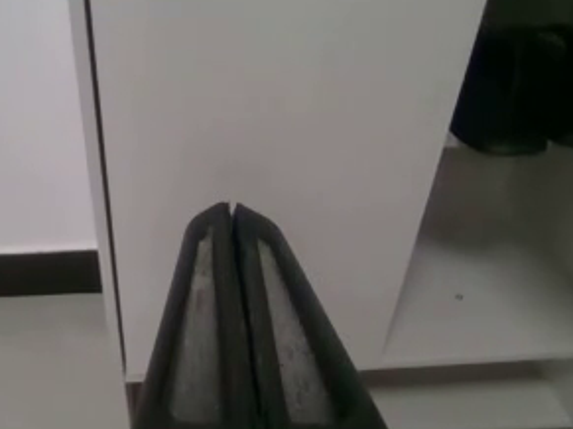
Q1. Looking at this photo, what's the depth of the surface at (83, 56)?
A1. 33.0 cm

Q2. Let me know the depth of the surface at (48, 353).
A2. 67.6 cm

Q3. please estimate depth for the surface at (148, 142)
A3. 37.3 cm

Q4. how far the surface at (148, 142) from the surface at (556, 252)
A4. 48.2 cm

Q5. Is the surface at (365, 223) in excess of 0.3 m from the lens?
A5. Yes

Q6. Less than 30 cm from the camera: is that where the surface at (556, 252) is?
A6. No

